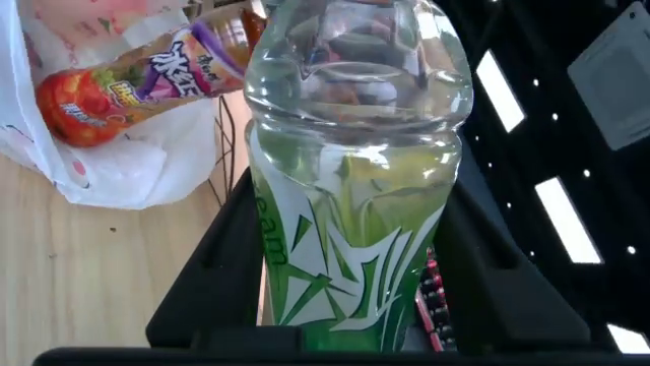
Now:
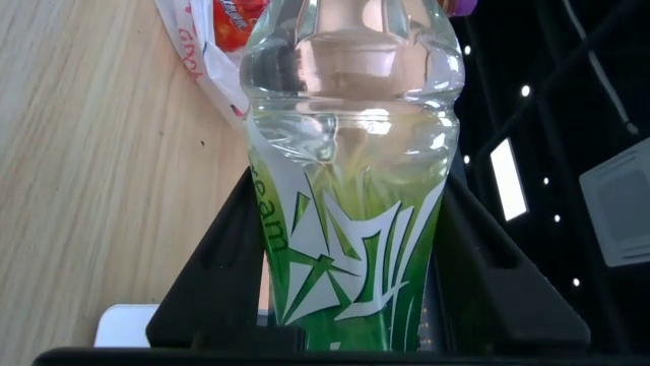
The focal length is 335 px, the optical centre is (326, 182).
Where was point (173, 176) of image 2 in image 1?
[79, 282]
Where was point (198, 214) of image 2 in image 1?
[123, 292]
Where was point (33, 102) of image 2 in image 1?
out of view
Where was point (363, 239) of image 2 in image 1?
moved
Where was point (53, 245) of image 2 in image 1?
out of view
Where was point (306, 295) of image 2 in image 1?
moved
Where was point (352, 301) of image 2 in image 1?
moved
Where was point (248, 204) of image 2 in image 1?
on the gripper
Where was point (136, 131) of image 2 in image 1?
[20, 274]
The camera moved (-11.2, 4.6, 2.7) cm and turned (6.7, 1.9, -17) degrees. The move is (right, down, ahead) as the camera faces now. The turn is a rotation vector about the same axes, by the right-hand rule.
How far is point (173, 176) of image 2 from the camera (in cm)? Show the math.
Match in image 1: (79, 282)
Lens distortion: small
Without the rotation = (79, 282) rotated by (-6.7, -1.9, 17) degrees = (28, 245)
Parallax in x = 28 - 173 = -145 px
Pixels from centre = 28 - 326 = -298 px
Depth = (focal length * move right - pixels from centre * move ahead) / parallax = (335 * (-11.2) - (-298) * 2.7) / (-145) = (-3752 - (-804.6)) / (-145) = -2947.4 / (-145) = 20.3 cm
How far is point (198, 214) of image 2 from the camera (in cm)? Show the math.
Match in image 1: (123, 292)
Lens distortion: small
Without the rotation = (123, 292) rotated by (-6.7, -1.9, 17) degrees = (69, 269)
Parallax in x = 69 - 198 = -129 px
Pixels from centre = 69 - 326 = -257 px
Depth = (focal length * move right - pixels from centre * move ahead) / parallax = (335 * (-11.2) - (-257) * 2.7) / (-129) = (-3752 - (-693.9)) / (-129) = -3058.1 / (-129) = 23.7 cm
